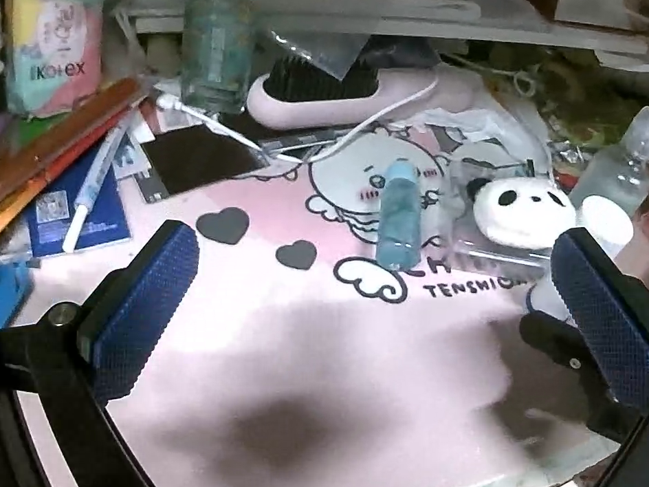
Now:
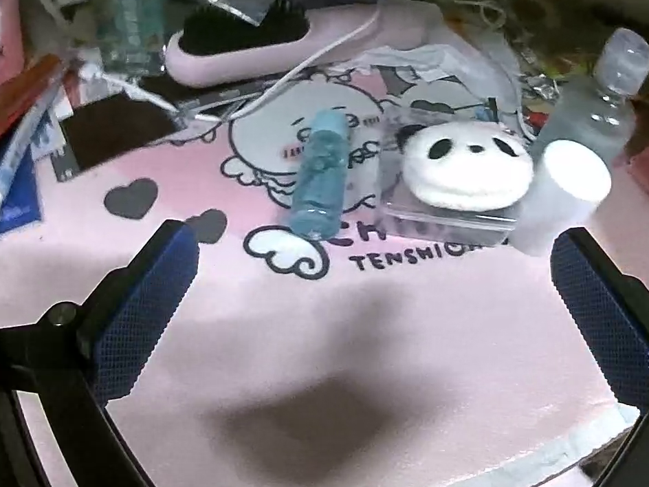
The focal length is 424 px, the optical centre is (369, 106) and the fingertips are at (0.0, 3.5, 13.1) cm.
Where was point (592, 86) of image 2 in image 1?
[620, 152]
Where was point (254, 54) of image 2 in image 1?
[330, 105]
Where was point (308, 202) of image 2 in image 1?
[389, 238]
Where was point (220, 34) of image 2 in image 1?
[301, 84]
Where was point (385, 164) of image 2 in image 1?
[447, 209]
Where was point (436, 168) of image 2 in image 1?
[504, 213]
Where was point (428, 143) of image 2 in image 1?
[497, 193]
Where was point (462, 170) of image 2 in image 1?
[524, 216]
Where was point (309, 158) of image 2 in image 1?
[387, 201]
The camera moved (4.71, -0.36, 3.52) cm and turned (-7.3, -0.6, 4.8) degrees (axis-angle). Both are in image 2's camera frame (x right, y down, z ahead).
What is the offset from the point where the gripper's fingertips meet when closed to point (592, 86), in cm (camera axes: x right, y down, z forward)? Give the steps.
Match in image 1: (620, 152)
Lens distortion: too large to triangulate
Depth by eye ≈ 20.3 cm
Right of the camera ≈ 11.9 cm
Down from the camera ≈ -1.1 cm
Offset = (right, down, depth) − fingertips = (11.9, -1.1, 20.3) − (0.0, 3.5, 13.1) = (11.9, -4.6, 7.2) cm
Between the fingers? no
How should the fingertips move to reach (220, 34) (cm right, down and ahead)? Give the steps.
Match in image 1: (301, 84)
Lens distortion: too large to triangulate
Depth by eye ≈ 24.7 cm
Right of the camera ≈ -9.2 cm
Down from the camera ≈ -4.4 cm
Offset = (right, down, depth) − fingertips = (-9.2, -4.4, 24.7) − (0.0, 3.5, 13.1) = (-9.2, -7.9, 11.6) cm
Between the fingers? no
